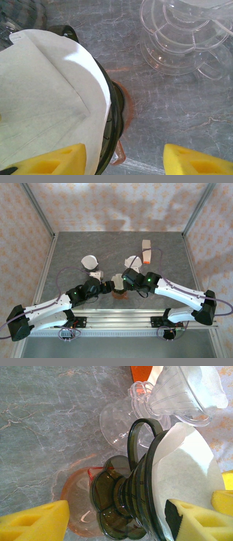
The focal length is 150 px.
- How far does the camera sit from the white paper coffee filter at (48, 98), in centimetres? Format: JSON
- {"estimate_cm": 13.3}
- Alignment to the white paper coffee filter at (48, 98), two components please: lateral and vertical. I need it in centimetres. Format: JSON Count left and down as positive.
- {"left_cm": 6.7, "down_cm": -1.0}
